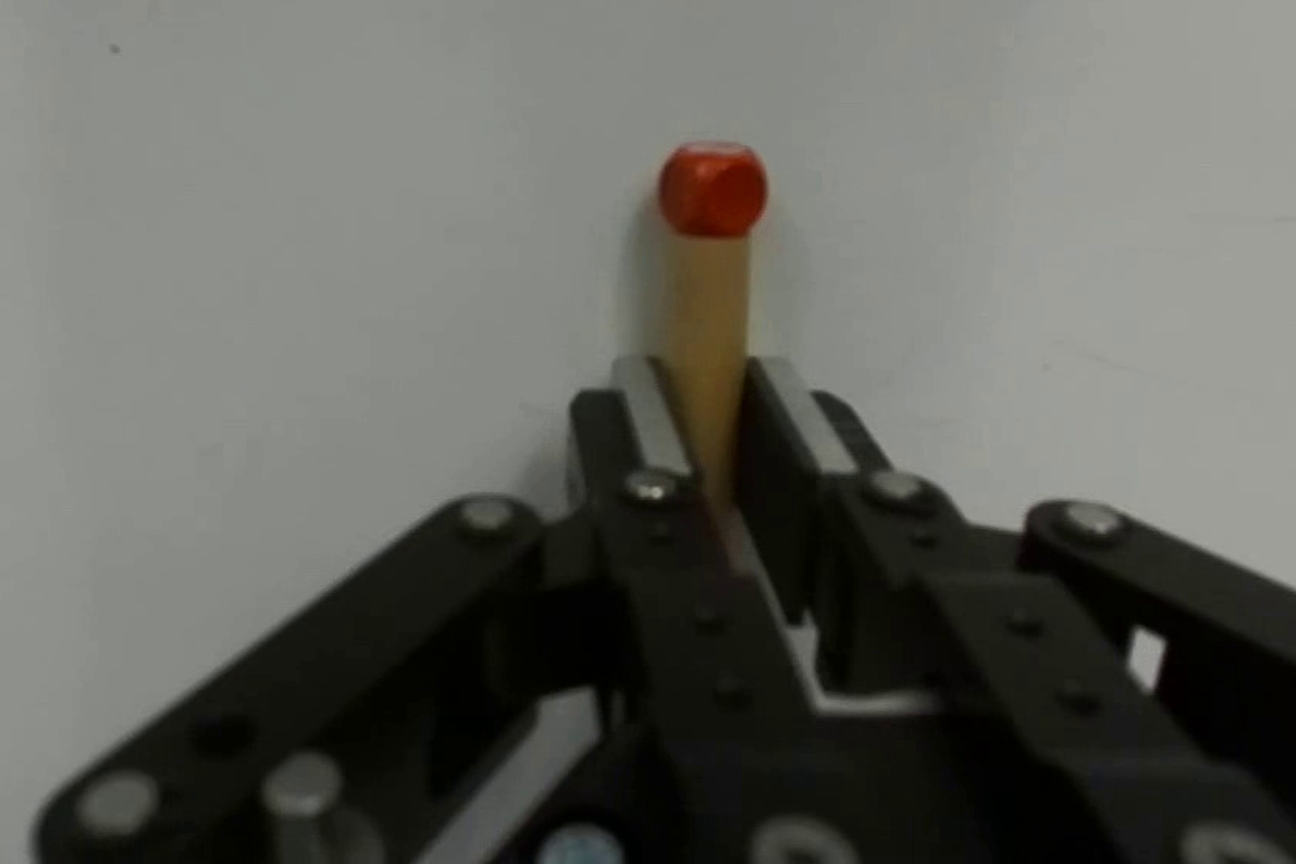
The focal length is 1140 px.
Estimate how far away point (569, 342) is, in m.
0.172
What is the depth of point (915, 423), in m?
0.170
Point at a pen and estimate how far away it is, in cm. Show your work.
Position in the image: (709, 298)
Opposite edges: (660, 325), (748, 325)
Span in the image = 748 - 660 = 88 px
Actual span ~ 1.2 cm
Distance from the camera = focal length * actual span / span in the image = 1140 * 1.2 / 88 = 15.5 cm
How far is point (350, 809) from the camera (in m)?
0.088
